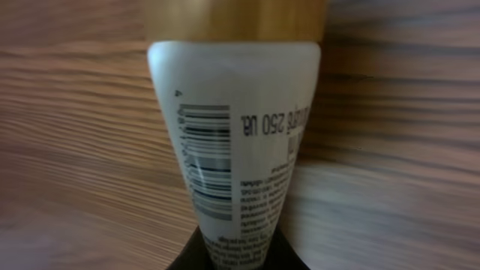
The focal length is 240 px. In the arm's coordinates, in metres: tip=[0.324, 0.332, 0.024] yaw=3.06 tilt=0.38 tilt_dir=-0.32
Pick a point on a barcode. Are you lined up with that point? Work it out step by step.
Barcode: at (205, 119)
Spot straight below the gripper: (260, 184)
Offset right in the picture ~ 0.002 m
Offset up in the picture ~ 0.049 m
Picture right, in the arm's axes = (cos(yaw), sin(yaw)) = (cos(3.06), sin(3.06)) = (-0.997, 0.082)
Picture up, in the arm's axes = (-sin(yaw), cos(yaw)) = (-0.082, -0.997)
Move = offset right * picture right + offset up * picture up = 0.002 * (-0.997, 0.082) + 0.049 * (-0.082, -0.997) = (-0.006, -0.049) m
Goal = tip + move = (0.324, 0.332) + (-0.006, -0.049) = (0.318, 0.283) m
Length of the move = sqrt((-0.006)**2 + (-0.049)**2) = 0.049 m
Lined up (within 0.02 m)? 0.049 >= 0.02, so no
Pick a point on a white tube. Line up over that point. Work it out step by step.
White tube: at (235, 87)
Spot straight below the gripper: (260, 184)
Offset right in the picture ~ 0.008 m (measured parallel to the ground, though from here the point appears left of the landing spot)
Offset up in the picture ~ 0.056 m
Picture right, in the arm's axes = (cos(yaw), sin(yaw)) = (cos(3.06), sin(3.06)) = (-0.997, 0.082)
Picture up, in the arm's axes = (-sin(yaw), cos(yaw)) = (-0.082, -0.997)
Move = offset right * picture right + offset up * picture up = 0.008 * (-0.997, 0.082) + 0.056 * (-0.082, -0.997) = (-0.013, -0.055) m
Goal = tip + move = (0.324, 0.332) + (-0.013, -0.055) = (0.311, 0.277) m
Length of the move = sqrt((-0.013)**2 + (-0.055)**2) = 0.057 m
Lined up before the move (within 0.02 m)? 0.057 >= 0.02, so no
